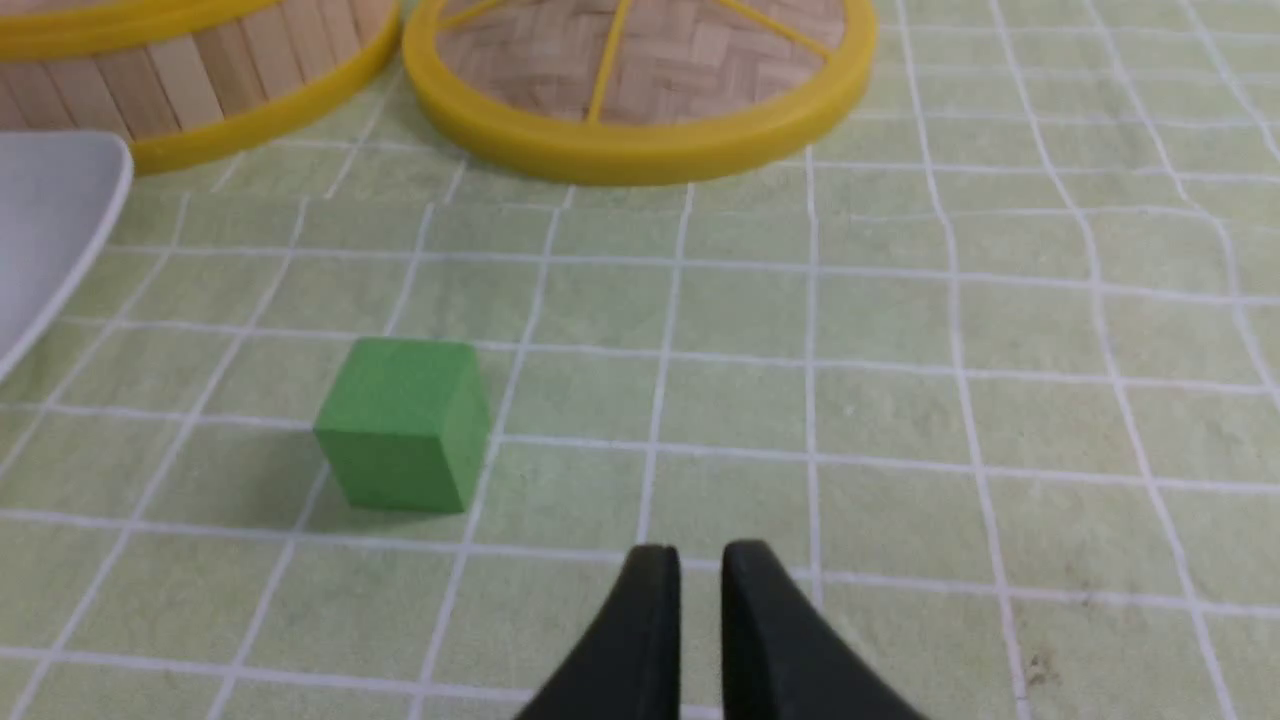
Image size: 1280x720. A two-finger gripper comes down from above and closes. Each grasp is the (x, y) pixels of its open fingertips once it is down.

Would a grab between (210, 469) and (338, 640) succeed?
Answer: No

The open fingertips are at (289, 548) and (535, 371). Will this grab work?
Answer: Yes

